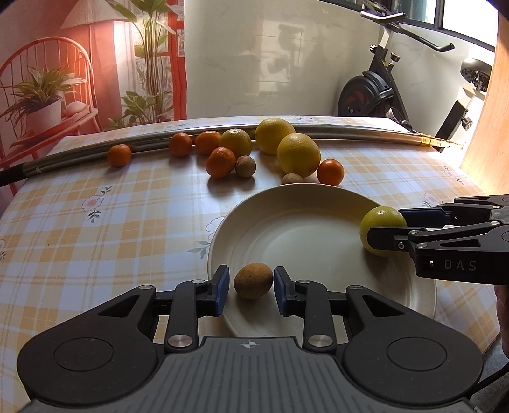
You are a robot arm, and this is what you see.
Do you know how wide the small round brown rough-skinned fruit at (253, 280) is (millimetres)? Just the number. 29
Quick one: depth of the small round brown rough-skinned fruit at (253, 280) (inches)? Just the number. 6.2
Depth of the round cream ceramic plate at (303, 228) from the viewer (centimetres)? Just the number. 23.3
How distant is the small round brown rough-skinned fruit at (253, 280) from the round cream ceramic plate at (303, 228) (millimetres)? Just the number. 96
